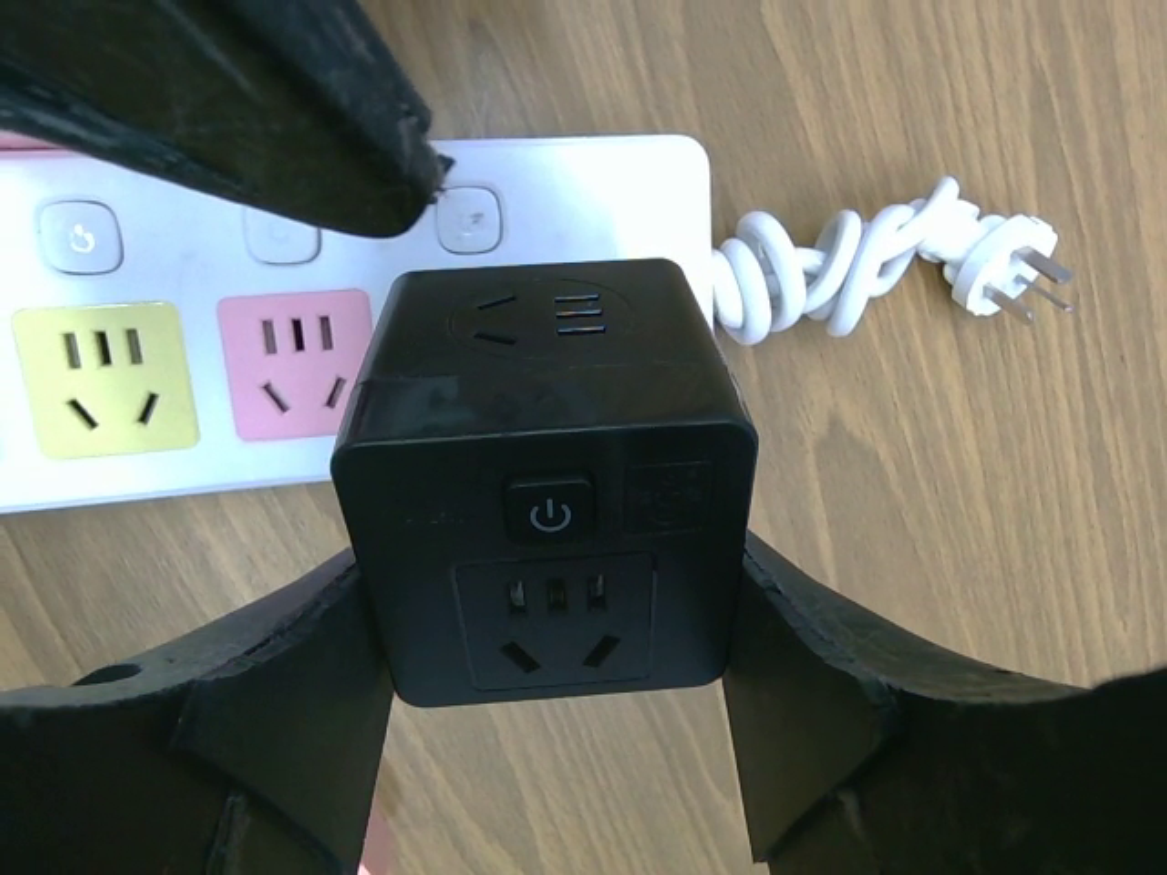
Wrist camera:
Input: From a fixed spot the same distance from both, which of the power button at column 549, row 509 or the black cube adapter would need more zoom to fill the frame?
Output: the power button
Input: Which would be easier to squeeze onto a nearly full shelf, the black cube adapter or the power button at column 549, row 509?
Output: the power button
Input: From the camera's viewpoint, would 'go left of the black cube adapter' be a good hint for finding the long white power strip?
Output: yes
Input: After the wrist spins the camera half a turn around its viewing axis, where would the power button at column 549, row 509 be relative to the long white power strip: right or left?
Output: left
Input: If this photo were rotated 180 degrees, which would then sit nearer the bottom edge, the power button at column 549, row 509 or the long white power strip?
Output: the long white power strip
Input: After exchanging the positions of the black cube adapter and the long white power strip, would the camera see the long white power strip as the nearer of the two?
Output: yes
